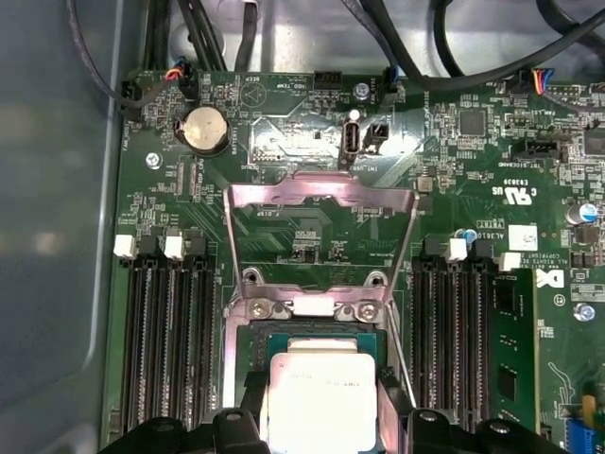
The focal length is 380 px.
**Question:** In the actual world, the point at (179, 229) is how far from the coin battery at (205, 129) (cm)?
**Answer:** about 4.6 cm

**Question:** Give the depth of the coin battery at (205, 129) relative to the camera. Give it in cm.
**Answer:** about 16.7 cm

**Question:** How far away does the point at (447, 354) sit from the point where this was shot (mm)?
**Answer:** about 160 mm

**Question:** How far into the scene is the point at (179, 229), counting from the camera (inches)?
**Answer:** about 6.6 in

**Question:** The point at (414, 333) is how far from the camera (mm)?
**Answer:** about 162 mm

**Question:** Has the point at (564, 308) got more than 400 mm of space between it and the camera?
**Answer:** no

